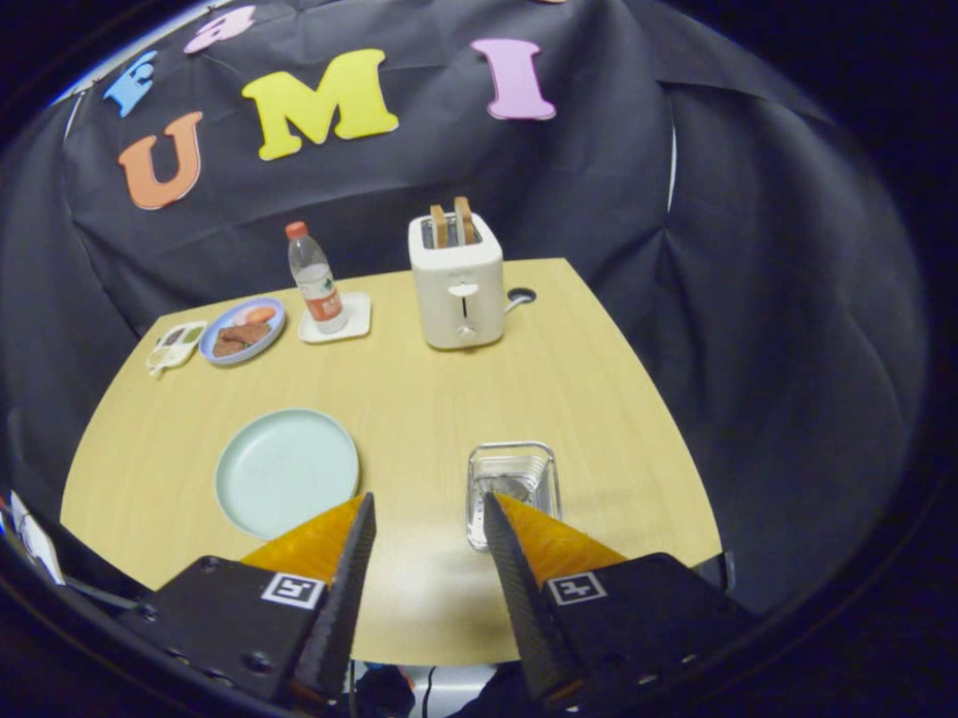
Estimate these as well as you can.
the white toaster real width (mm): 118
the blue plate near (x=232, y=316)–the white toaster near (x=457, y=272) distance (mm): 530
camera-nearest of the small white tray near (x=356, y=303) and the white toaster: white toaster
